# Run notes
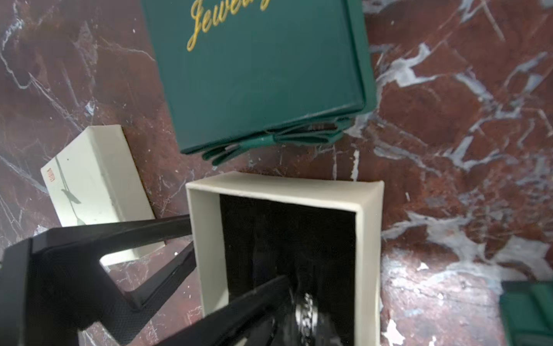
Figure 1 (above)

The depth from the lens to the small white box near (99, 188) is 190 mm.
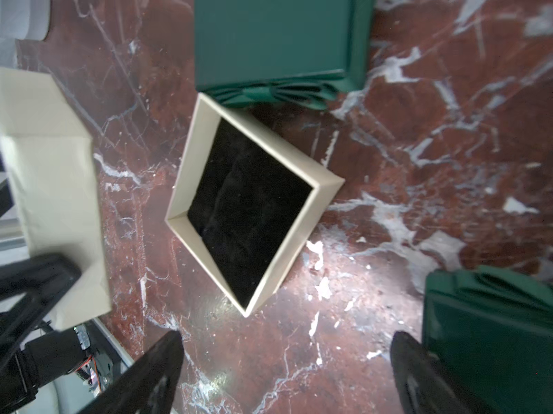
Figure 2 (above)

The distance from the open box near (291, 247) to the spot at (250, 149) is 56 mm.
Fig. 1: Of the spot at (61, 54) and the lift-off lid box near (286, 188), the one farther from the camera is the spot at (61, 54).
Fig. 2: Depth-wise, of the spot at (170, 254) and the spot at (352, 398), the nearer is the spot at (352, 398).
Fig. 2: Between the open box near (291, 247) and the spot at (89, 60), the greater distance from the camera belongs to the spot at (89, 60).
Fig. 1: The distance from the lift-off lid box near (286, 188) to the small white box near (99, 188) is 145 mm.
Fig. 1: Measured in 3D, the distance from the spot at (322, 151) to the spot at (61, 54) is 226 mm.
